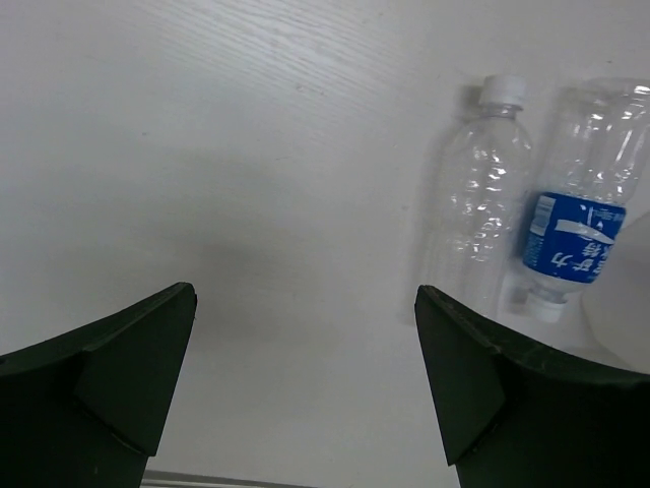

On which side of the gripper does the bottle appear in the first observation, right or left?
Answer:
right
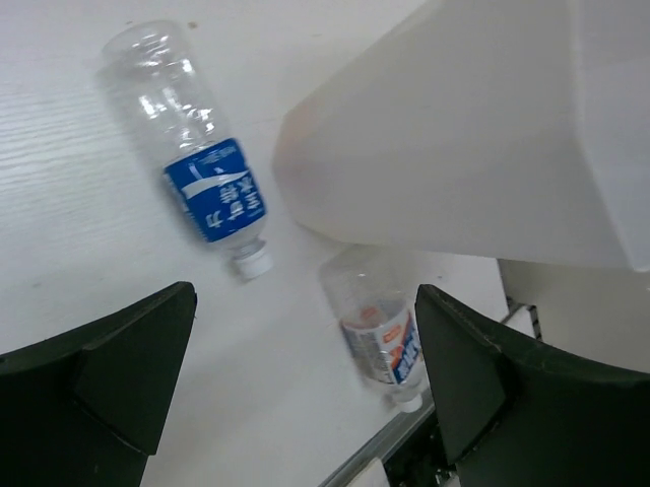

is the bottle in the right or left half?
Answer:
left
